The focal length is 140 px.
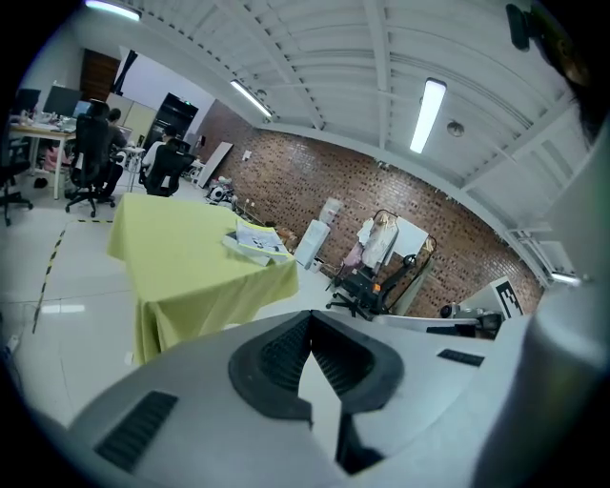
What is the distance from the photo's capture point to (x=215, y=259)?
1.253ft

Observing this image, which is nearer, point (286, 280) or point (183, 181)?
point (286, 280)

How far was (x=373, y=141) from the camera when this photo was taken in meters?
2.466

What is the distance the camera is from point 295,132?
311.7cm

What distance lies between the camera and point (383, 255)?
6.085 feet

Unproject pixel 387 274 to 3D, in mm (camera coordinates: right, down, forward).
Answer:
(1391, 556, 2291)

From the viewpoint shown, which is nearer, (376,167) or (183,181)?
(376,167)

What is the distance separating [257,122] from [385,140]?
3.700m

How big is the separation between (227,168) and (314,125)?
297.4 centimetres

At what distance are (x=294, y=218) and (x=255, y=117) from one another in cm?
344.4

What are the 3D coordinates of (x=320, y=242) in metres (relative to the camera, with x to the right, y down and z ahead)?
(0.242, 0.007, 2.610)

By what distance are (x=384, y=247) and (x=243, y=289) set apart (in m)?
1.904

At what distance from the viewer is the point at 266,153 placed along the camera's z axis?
135.69 inches

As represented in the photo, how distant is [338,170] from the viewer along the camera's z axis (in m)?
2.716

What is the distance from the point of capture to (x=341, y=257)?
2683 mm

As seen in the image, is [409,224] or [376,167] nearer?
[409,224]

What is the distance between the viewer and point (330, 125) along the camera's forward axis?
111.44 inches

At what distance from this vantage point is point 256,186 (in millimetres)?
3502

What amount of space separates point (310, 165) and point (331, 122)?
118.3cm

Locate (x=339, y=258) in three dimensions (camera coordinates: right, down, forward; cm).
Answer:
(61.6, 31.7, 269.5)

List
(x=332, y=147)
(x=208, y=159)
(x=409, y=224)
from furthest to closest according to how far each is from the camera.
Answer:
(x=208, y=159)
(x=332, y=147)
(x=409, y=224)

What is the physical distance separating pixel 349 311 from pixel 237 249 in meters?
1.820

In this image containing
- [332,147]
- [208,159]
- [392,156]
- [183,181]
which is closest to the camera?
[392,156]
